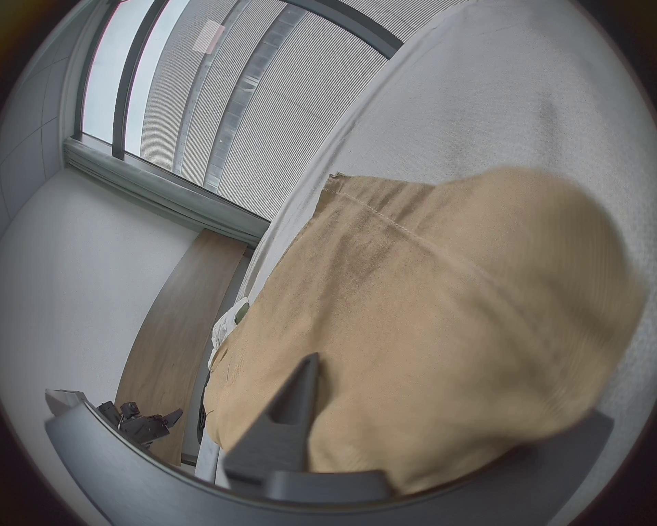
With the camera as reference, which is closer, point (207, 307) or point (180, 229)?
point (207, 307)

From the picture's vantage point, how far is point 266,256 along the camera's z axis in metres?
0.53

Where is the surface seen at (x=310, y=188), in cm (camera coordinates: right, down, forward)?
(-3.2, -14.8, 33.3)

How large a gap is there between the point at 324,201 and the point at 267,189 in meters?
1.16

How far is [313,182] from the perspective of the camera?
0.34 m

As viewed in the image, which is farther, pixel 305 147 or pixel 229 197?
pixel 229 197

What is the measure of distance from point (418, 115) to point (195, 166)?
58.87 inches

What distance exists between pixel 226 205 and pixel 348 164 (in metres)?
1.25

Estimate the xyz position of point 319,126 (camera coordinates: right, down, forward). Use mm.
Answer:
(-45, -786, 866)

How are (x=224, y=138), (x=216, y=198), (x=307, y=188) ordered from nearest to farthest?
(x=307, y=188), (x=224, y=138), (x=216, y=198)

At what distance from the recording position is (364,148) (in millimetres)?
176

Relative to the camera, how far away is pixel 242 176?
3.548ft

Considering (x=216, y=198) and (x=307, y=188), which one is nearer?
(x=307, y=188)

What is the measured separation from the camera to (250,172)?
3.493ft

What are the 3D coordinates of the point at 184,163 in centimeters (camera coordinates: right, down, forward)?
(-106.1, -74.4, 98.3)

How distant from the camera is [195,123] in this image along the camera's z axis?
0.78m

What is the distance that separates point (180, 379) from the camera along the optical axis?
2.077ft

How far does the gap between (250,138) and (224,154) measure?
0.731ft

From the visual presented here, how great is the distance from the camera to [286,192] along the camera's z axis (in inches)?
45.44

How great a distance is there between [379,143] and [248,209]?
133.4cm

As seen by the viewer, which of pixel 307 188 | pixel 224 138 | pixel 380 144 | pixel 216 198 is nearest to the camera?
pixel 380 144

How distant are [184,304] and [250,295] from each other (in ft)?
2.38

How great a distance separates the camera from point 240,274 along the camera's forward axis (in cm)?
125.9
